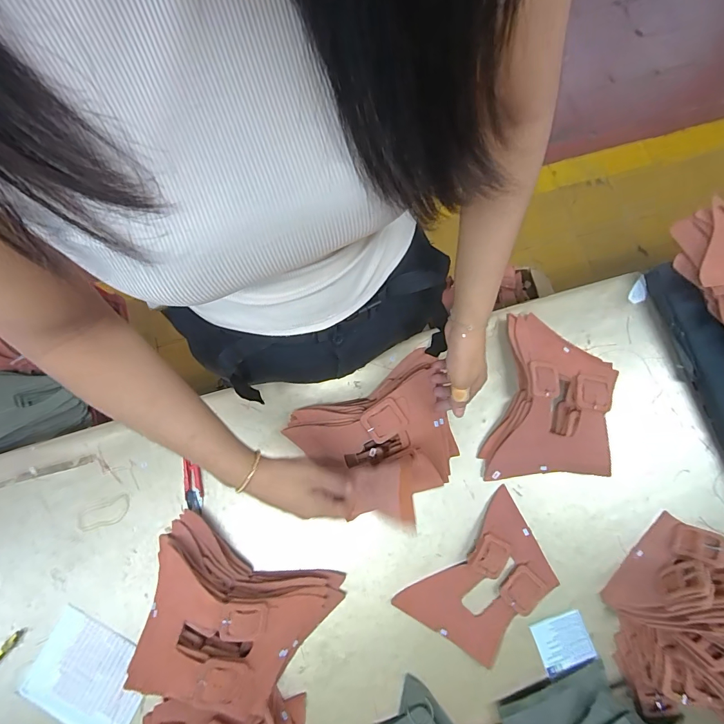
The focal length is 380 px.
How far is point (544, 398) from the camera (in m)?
0.537
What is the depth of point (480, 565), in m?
0.499
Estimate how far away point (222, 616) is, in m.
0.443
